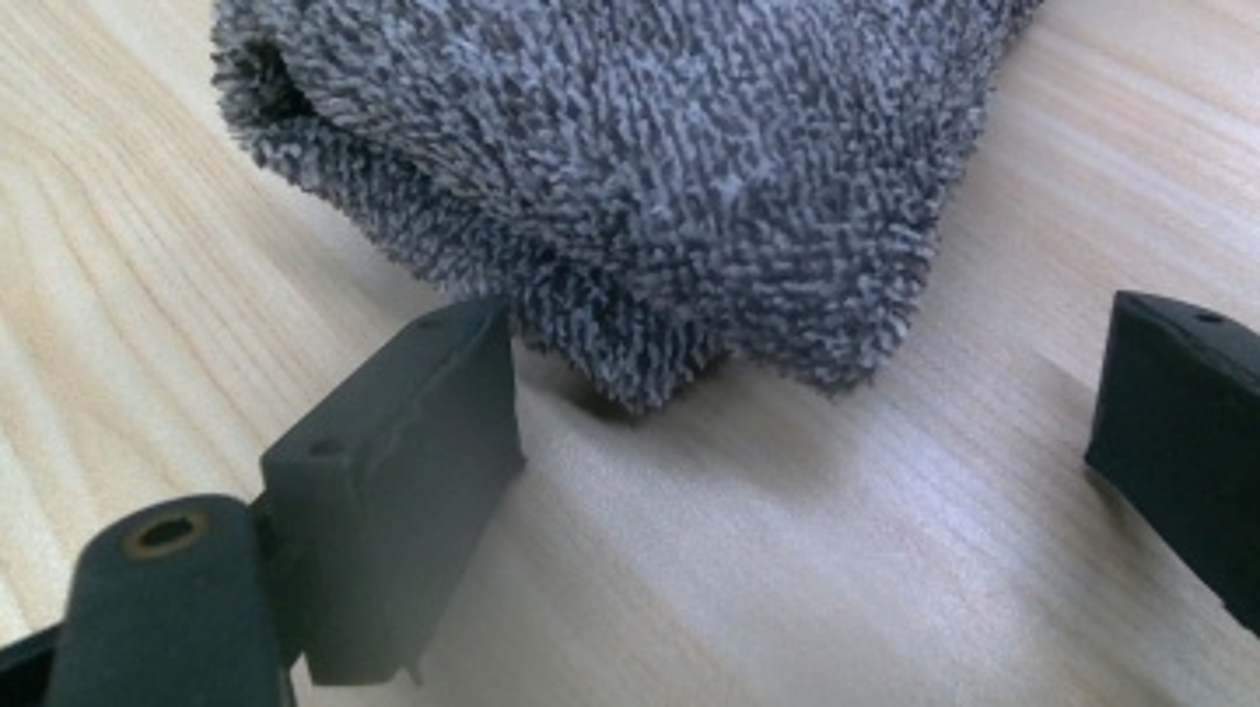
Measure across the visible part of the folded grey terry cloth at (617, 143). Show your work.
Physical size ≈ 8.8 cm
Endpoints: (239, 143), (974, 143)
Size in the image = 974 - 239 = 735 px
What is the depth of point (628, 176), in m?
0.078
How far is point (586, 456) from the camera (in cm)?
10.3
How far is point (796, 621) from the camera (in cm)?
9.3
